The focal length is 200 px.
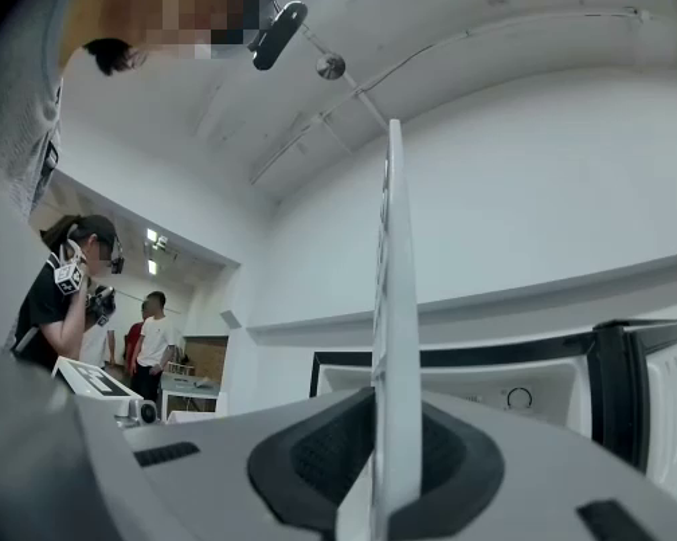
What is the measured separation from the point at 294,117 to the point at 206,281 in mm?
3330

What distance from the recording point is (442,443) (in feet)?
0.17

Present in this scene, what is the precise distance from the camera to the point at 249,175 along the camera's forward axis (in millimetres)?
2621

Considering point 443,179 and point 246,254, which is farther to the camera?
point 246,254

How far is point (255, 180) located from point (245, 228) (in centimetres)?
66.6

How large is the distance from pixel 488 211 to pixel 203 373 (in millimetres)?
4195

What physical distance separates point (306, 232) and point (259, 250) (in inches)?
36.42

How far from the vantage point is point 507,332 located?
605mm

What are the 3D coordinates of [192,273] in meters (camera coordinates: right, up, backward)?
(-3.041, -0.003, -3.938)

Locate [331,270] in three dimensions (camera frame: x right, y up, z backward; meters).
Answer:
(-0.051, 0.001, -1.389)

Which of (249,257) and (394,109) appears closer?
(394,109)

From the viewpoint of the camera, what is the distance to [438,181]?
40.93 inches

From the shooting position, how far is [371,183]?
4.940ft

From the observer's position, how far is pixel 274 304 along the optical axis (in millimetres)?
1780

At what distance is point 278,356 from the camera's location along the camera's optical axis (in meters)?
1.68

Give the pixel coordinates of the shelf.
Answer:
(391,329)

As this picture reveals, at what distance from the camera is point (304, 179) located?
8.125ft

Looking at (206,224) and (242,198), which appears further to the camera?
(242,198)
